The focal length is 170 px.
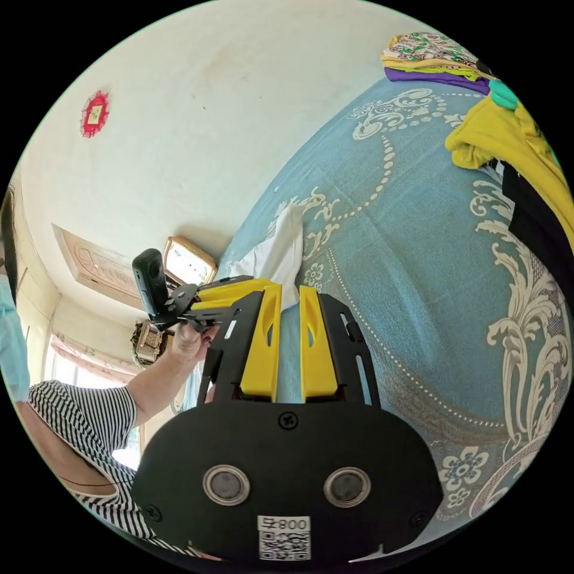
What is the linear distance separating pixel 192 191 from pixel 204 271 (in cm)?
48.2

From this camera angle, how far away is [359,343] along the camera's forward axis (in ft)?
0.254

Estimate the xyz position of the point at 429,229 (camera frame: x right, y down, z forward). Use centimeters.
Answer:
(12.5, -5.6, 11.1)

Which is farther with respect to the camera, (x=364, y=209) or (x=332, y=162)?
(x=332, y=162)

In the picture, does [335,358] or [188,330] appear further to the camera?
[188,330]

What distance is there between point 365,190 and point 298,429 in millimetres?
257

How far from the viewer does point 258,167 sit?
0.538 m

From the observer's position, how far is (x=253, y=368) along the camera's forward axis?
2.62 inches

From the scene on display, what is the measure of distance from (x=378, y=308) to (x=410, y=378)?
66 millimetres

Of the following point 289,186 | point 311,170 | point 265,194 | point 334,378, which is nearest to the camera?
point 334,378

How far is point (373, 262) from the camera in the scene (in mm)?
155

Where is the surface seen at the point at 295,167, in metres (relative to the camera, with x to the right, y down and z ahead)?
(0.020, -0.395, 0.443)

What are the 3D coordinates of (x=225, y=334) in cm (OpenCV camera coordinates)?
(-3.2, 2.1, 8.1)

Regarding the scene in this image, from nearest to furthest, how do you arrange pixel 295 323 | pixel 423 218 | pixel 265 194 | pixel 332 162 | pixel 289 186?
pixel 423 218
pixel 295 323
pixel 332 162
pixel 289 186
pixel 265 194

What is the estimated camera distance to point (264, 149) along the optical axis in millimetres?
477

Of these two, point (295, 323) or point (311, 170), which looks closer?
point (295, 323)

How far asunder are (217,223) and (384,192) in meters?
0.789

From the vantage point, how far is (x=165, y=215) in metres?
0.664

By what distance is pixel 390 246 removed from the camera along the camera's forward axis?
0.470 feet

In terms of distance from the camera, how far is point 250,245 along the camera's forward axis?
0.520 m

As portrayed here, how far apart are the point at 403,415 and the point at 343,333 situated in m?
0.088

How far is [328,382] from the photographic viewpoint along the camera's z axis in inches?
2.44

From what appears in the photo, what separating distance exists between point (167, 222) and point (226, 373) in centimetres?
96.9
